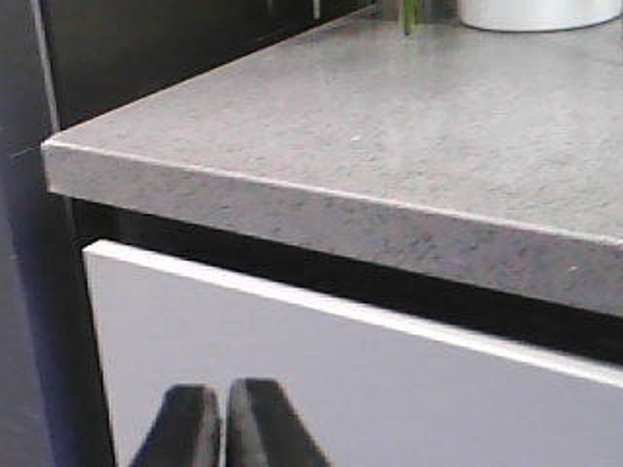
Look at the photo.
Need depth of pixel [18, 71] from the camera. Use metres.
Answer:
About 0.719 m.
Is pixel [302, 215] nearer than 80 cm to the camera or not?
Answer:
Yes.
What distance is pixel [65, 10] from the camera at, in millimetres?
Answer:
About 747 mm.
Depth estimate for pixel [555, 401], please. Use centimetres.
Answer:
About 49.6 cm.
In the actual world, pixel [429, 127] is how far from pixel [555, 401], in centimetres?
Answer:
About 20.8 cm.
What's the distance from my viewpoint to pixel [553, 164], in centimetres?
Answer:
About 55.1 cm.
